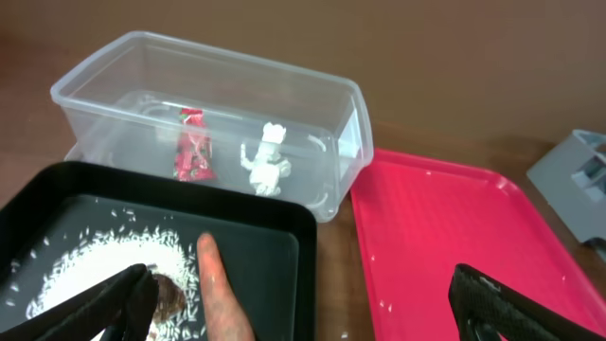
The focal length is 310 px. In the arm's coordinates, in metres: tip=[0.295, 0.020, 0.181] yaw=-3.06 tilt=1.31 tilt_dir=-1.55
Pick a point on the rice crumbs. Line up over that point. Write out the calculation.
Rice crumbs: at (96, 260)
Where the gripper would land: below the picture
Error right in the picture: about -0.148 m
Error up in the picture: about 0.102 m
Picture right, in the arm's axes = (cos(yaw), sin(yaw)) = (cos(-3.06), sin(-3.06)) = (-0.997, -0.082)
Picture up, in the arm's axes = (-sin(yaw), cos(yaw)) = (0.082, -0.997)
Move = error right * picture right + error up * picture up = -0.148 * (-0.997, -0.082) + 0.102 * (0.082, -0.997) = (0.156, -0.090) m
Goal = tip + move = (0.295, 0.020) + (0.156, -0.090) = (0.451, -0.070) m
Length of the move = sqrt(0.156^2 + (-0.090)^2) = 0.180 m
Lined up before the move (within 0.02 m)? 0.180 >= 0.02, so no
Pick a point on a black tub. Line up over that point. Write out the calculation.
Black tub: at (285, 223)
Where the gripper would land: below the picture
Error right in the picture: about 0.021 m
Error up in the picture: about 0.171 m
Picture right, in the arm's axes = (cos(yaw), sin(yaw)) = (cos(-3.06), sin(-3.06)) = (-0.997, -0.082)
Picture up, in the arm's axes = (-sin(yaw), cos(yaw)) = (0.082, -0.997)
Move = error right * picture right + error up * picture up = 0.021 * (-0.997, -0.082) + 0.171 * (0.082, -0.997) = (-0.007, -0.172) m
Goal = tip + move = (0.295, 0.020) + (-0.007, -0.172) = (0.288, -0.152) m
Length of the move = sqrt((-0.007)^2 + (-0.172)^2) = 0.172 m
Lined up before the move (within 0.02 m)? 0.172 >= 0.02, so no
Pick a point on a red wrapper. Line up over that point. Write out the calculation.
Red wrapper: at (191, 156)
Where the gripper would land: below the picture
Error right in the picture: about -0.087 m
Error up in the picture: about 0.196 m
Picture right, in the arm's axes = (cos(yaw), sin(yaw)) = (cos(-3.06), sin(-3.06)) = (-0.997, -0.082)
Picture up, in the arm's axes = (-sin(yaw), cos(yaw)) = (0.082, -0.997)
Move = error right * picture right + error up * picture up = -0.087 * (-0.997, -0.082) + 0.196 * (0.082, -0.997) = (0.103, -0.188) m
Goal = tip + move = (0.295, 0.020) + (0.103, -0.188) = (0.398, -0.168) m
Length of the move = sqrt(0.103^2 + (-0.188)^2) = 0.214 m
Lined up before the move (within 0.02 m)? 0.214 >= 0.02, so no
